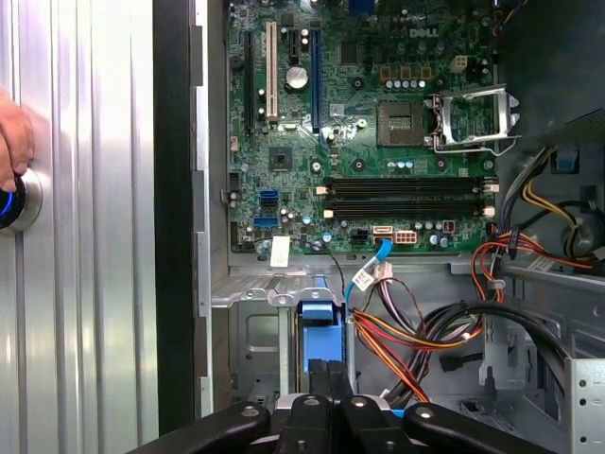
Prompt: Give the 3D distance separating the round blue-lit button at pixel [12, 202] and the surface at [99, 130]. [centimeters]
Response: Estimated: 10.3 centimeters.

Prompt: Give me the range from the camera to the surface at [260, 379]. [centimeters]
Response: Approximately 36.0 centimeters.

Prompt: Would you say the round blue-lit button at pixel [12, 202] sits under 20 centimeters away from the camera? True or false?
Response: False

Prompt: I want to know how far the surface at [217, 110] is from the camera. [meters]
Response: Looks like 0.325 meters.

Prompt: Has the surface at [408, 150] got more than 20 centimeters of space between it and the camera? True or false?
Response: True

